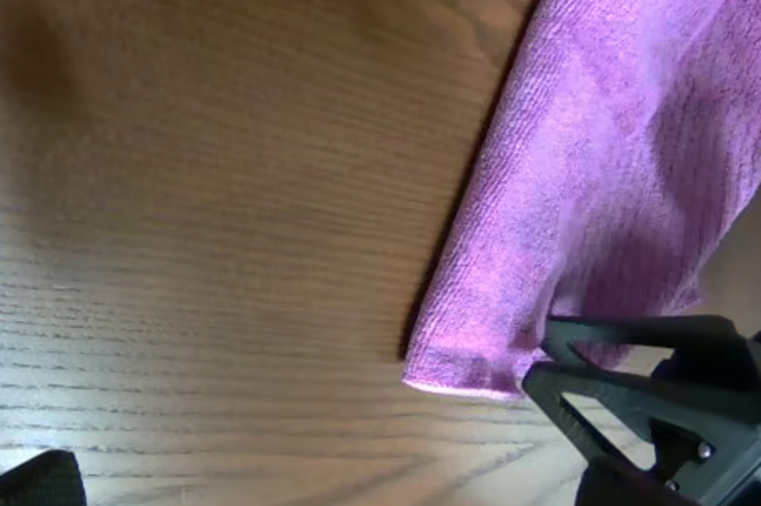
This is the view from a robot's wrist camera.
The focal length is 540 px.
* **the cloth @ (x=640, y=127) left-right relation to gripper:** right
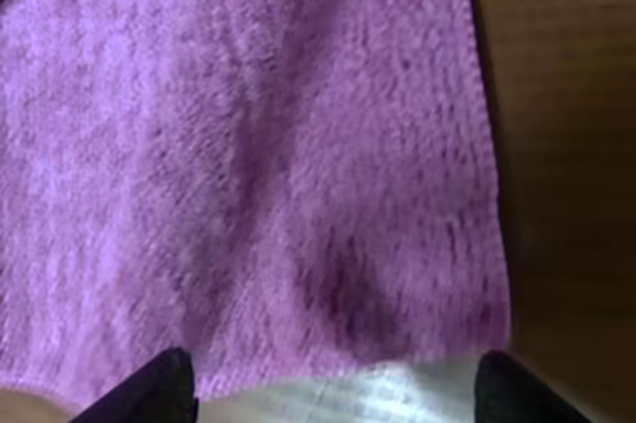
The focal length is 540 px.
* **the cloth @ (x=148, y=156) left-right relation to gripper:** left
